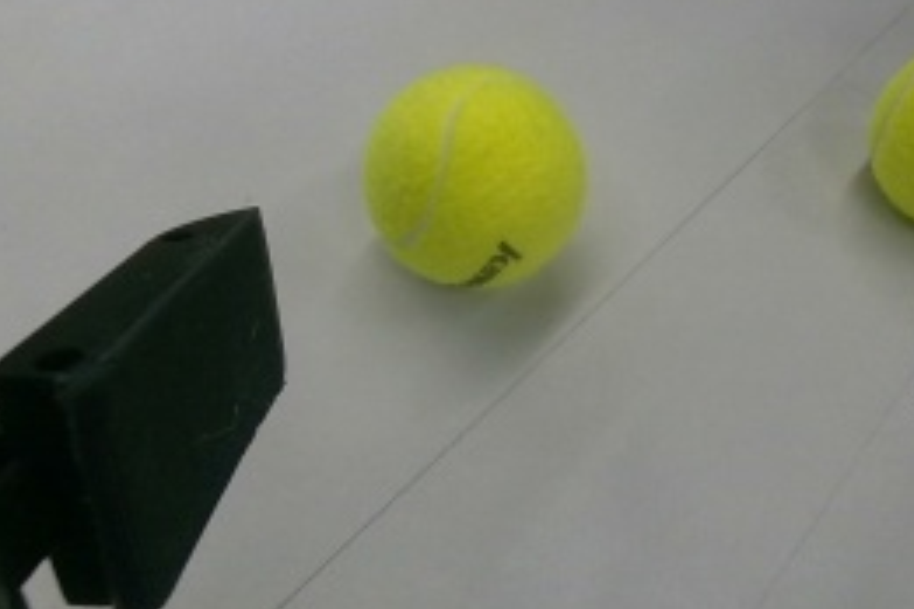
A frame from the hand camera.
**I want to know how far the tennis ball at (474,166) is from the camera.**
20.0 cm

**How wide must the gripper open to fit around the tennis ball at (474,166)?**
6.1 cm

